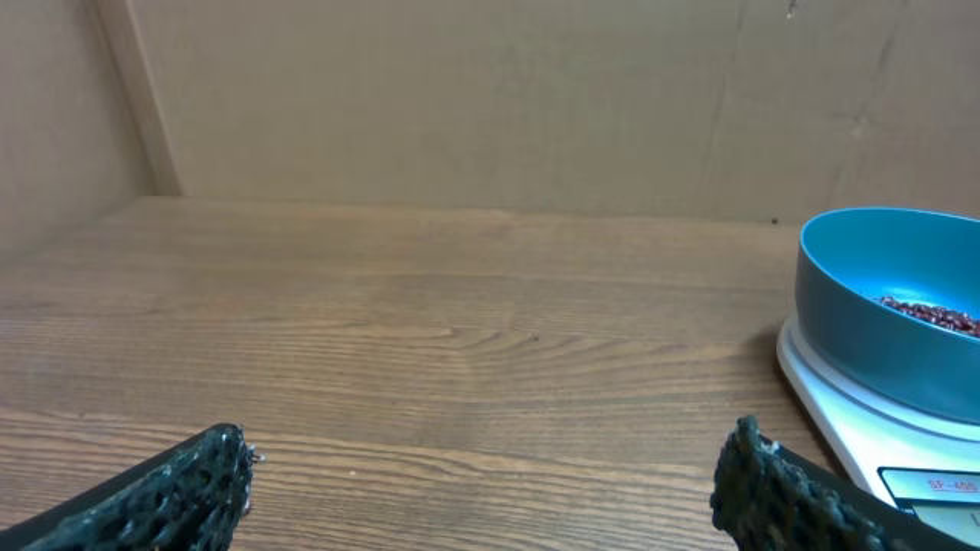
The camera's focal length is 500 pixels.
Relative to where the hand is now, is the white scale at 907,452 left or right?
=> right
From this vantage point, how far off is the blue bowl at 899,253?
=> 358 mm
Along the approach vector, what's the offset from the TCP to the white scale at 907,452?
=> 130 mm
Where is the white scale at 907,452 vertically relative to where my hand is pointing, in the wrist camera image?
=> 133 mm down
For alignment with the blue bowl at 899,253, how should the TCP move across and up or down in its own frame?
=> 297 mm to the right, 70 mm down
